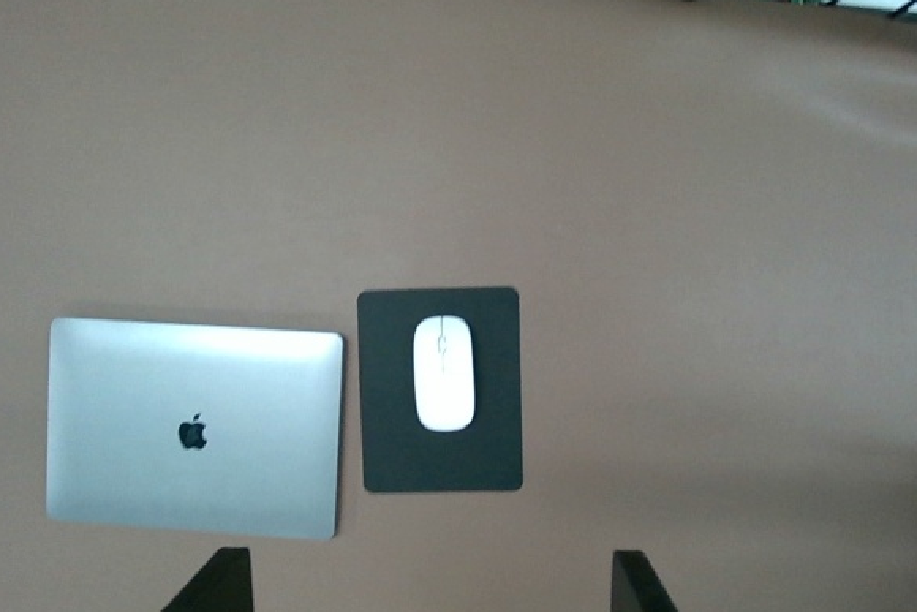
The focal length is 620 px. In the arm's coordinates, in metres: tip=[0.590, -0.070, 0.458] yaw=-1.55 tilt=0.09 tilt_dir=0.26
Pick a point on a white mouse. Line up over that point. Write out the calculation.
White mouse: pixel (441, 343)
Going straight down, the gripper lands at: (470, 411)
Offset right in the image ≈ -0.026 m
Offset up in the image ≈ 0.068 m
Image right, in the arm's axes = (cos(yaw), sin(yaw)) = (cos(-1.55), sin(-1.55)) = (0.021, -1.000)
Image up, in the arm's axes = (-sin(yaw), cos(yaw)) = (1.000, 0.021)
Move = offset right · image right + offset up · image up = -0.026 · (0.021, -1.000) + 0.068 · (1.000, 0.021) = (0.067, 0.027) m
Goal = tip + move = (0.590, -0.070) + (0.067, 0.027) = (0.657, -0.043) m
Distance to move = √(0.067² + 0.027²) = 0.072 m
Lined up before moving (within 0.02 m)? 0.072 ≥ 0.02, so no
